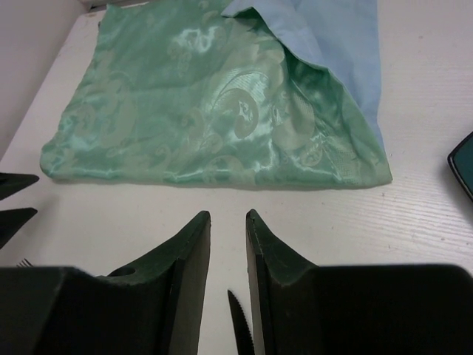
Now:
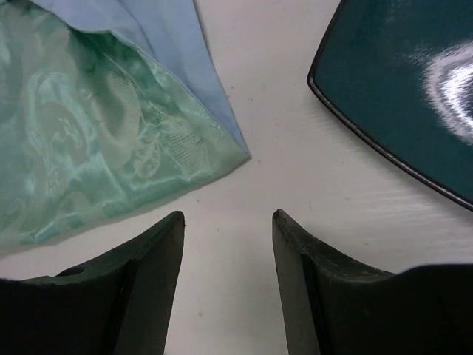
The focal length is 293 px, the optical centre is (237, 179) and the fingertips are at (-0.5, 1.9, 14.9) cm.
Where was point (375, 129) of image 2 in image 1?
out of view
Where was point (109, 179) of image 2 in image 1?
[268, 155]
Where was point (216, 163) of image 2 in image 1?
[366, 176]
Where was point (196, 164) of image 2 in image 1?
[350, 171]
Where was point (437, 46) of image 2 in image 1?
out of view
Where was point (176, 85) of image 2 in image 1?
[359, 117]
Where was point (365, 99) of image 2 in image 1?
out of view
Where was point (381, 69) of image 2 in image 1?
out of view
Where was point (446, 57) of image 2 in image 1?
out of view
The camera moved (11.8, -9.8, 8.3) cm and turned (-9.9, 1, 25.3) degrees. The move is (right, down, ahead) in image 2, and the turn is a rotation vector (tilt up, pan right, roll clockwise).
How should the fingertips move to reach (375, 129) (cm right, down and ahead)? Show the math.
In image 1: out of view, so can't triangulate
Depth by eye ≈ 16.1 cm
Right of the camera = (x − centre x) × depth ÷ focal length = (375 − 237) × 16.1 ÷ 293 = 7.6 cm
Down from the camera = (y − centre y) × depth ÷ focal length = (129 − 179) × 16.1 ÷ 293 = -2.7 cm
From the fingertips = (right, down, depth) − fingertips = (7.6, -2.7, 16.1) − (-0.5, 1.9, 14.9) = (8.1, -4.6, 1.2) cm
Between the fingers? no
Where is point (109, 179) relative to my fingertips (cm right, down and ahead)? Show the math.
In image 1: (268, 155)
Lens distortion: small
With the camera's turn undone = (268, 155) rotated by (9.9, -1, -25.3) degrees = (239, 94)
Disparity in x = 239 − 109 = 130 px
Pixels from centre = 239 − 237 = 2 px
Depth = (focal length × move right − pixels from centre × move ahead) ÷ disparity = (293 × 11.8 − 2 × 8.3) ÷ 130 = (3457.4 − 16.6) ÷ 130 = 3440.8 ÷ 130 = 26.5 cm
Right of the camera = (x − centre x) × depth ÷ focal length = (109 − 237) × 26.5 ÷ 293 = -11.6 cm
Down from the camera = (y − centre y) × depth ÷ focal length = (179 − 179) × 26.5 ÷ 293 = 0.0 cm
From the fingertips = (right, down, depth) − fingertips = (-11.6, 0.0, 26.5) − (-0.5, 1.9, 14.9) = (-11.1, -1.9, 11.6) cm
Between the fingers? no
